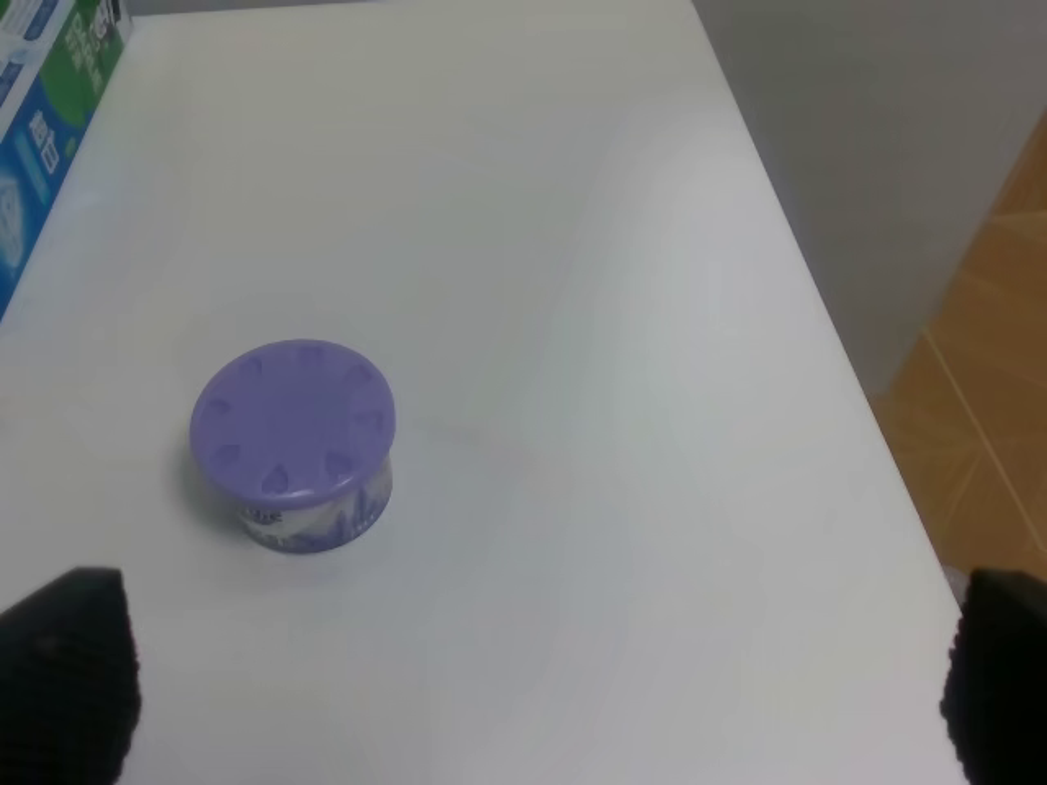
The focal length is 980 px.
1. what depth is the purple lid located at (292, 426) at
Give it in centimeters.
37.7 cm.
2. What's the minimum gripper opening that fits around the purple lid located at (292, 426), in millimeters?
76 mm.
